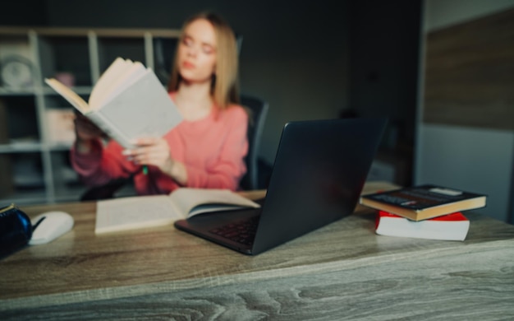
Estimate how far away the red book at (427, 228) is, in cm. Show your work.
Opposite edges: (375, 225), (469, 226)
Real size: about 18.7 cm
Size in pixels = sqrt((469 - 375)^2 + (226 - 225)^2) = 94 px
Focal length: about 360 px
Depth = focal length * real size / size in pixels = 360 * 18.7 / 94 = 71.6 cm
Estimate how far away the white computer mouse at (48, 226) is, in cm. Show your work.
Opposite edges: (32, 233), (74, 221)
Real size: about 9.2 cm
Size in pixels = sqrt((74 - 32)^2 + (233 - 221)^2) = 44 px
Depth = focal length * real size / size in pixels = 360 * 9.2 / 44 = 75.3 cm
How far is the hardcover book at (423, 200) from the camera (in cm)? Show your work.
Opposite edges: (359, 201), (486, 196)
Real size: about 27.4 cm
Size in pixels = sqrt((486 - 359)^2 + (201 - 196)^2) = 127 px
Depth = focal length * real size / size in pixels = 360 * 27.4 / 127 = 77.7 cm
